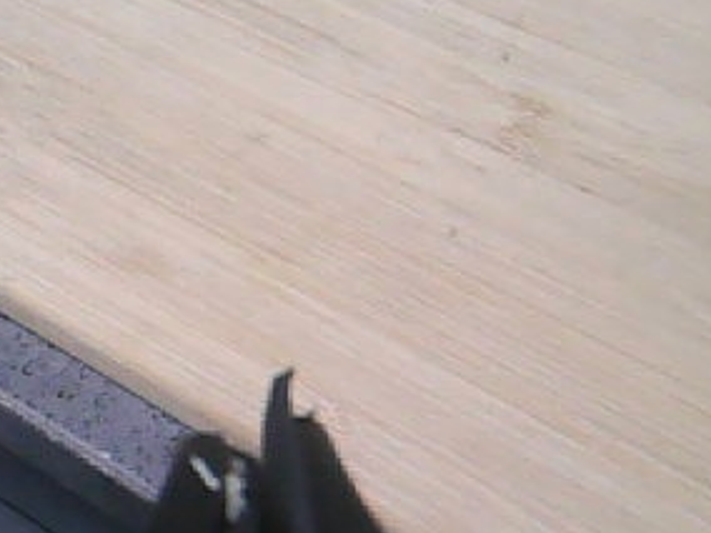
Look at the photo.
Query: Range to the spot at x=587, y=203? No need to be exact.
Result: 341 millimetres
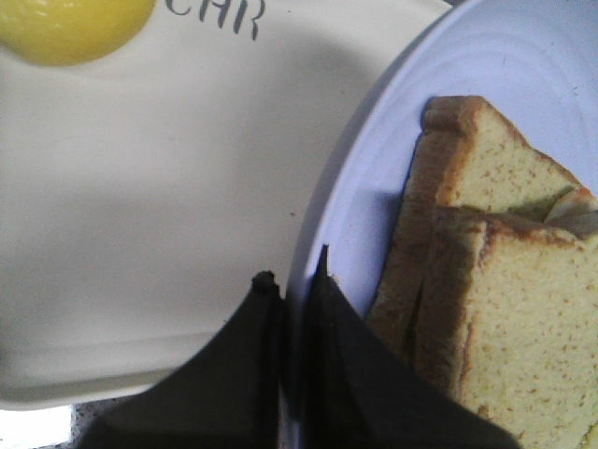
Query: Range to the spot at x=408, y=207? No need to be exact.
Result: 158 millimetres
